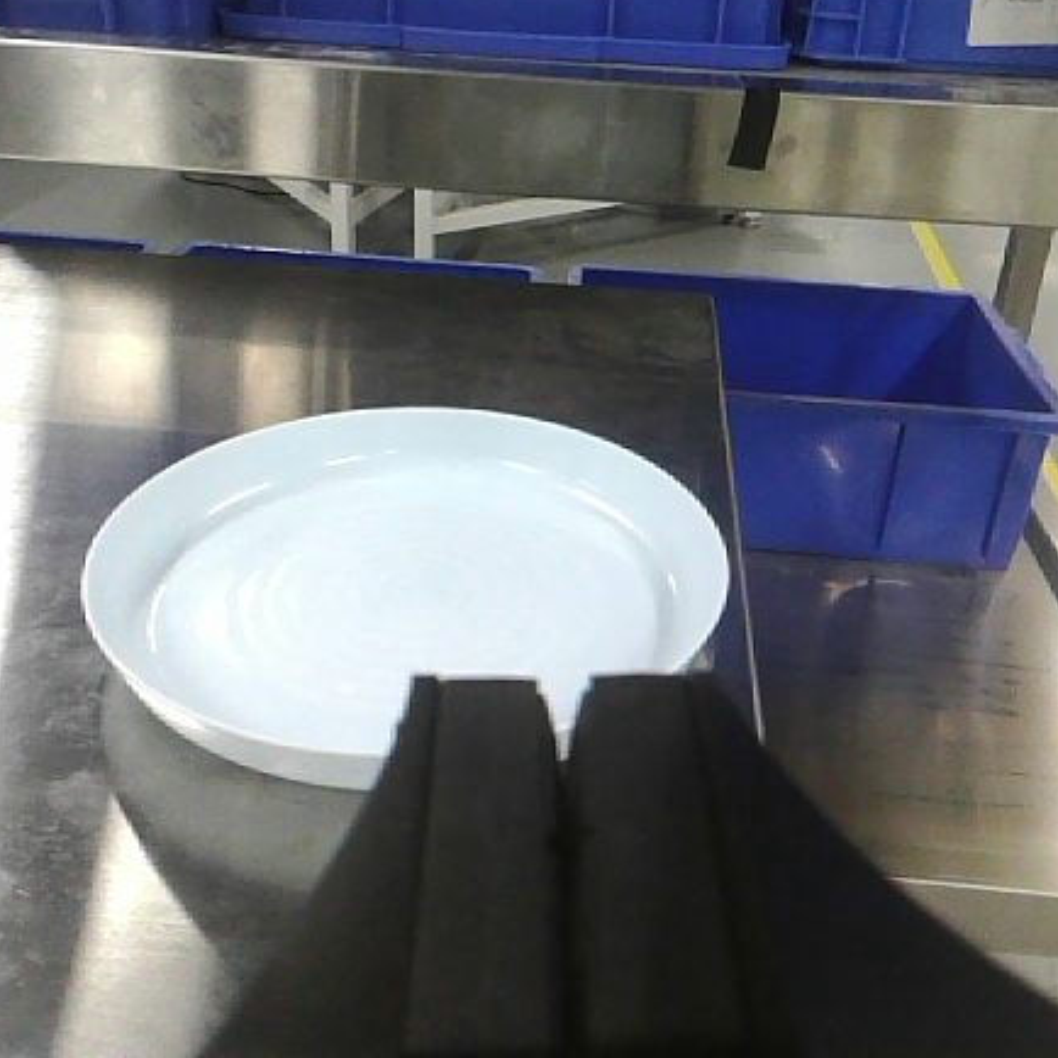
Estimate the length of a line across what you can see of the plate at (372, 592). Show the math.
Physical size ~ 17.3 cm
Edges: (112, 659), (702, 509)
Size in pixels = sqrt((702 - 112)**2 + (659 - 509)**2) = 609 px
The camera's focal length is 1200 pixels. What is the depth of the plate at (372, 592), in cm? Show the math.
Depth = focal length * physical size / size in pixels = 1200 * 17.3 / 609 = 34.1 cm
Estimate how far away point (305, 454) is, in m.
0.414
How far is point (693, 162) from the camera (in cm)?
59.0
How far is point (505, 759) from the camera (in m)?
0.098
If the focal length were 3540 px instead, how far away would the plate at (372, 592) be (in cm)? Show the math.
Depth = focal length * physical size / size in pixels = 3540 * 17.3 / 609 = 100.6 cm
